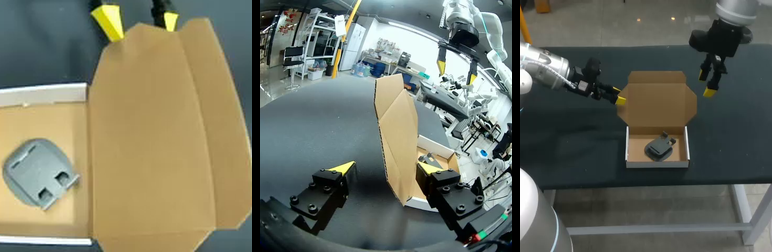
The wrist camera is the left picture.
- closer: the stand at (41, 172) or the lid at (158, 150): the lid
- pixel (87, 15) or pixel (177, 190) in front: pixel (177, 190)
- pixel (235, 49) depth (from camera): 49 cm
